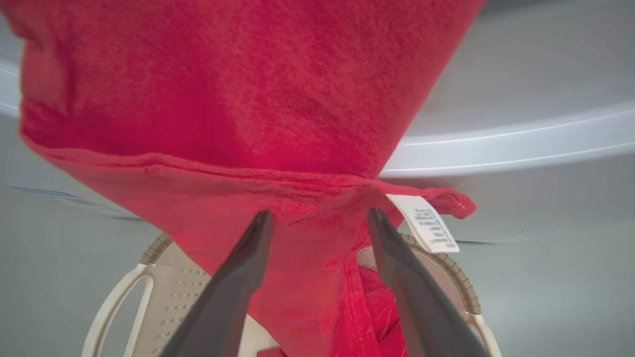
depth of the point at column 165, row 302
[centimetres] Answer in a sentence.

The distance from the camera to the point at column 165, row 302 is 23.0 centimetres.

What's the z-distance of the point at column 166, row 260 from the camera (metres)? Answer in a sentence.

From the lens, the point at column 166, row 260 is about 0.220 metres away.

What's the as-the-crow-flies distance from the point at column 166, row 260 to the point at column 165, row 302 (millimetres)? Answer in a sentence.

The distance of the point at column 166, row 260 from the point at column 165, row 302 is about 46 millimetres.

